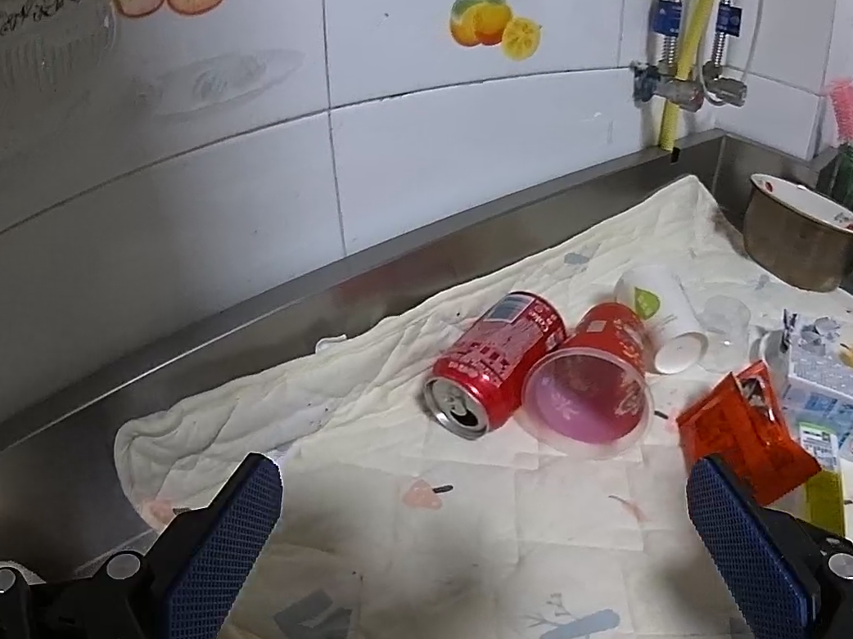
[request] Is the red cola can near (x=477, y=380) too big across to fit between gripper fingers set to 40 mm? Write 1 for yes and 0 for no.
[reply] 1
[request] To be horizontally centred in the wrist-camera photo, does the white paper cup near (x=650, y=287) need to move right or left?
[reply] Left.
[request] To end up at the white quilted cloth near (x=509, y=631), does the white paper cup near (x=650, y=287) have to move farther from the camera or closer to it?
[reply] Closer.
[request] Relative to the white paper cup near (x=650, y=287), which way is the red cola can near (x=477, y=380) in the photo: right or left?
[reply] Left.
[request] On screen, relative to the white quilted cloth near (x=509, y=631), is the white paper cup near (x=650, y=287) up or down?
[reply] Up.
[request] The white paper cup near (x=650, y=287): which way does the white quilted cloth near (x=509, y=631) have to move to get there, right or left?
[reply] Right.
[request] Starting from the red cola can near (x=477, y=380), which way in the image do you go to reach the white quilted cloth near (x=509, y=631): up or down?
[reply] Down.
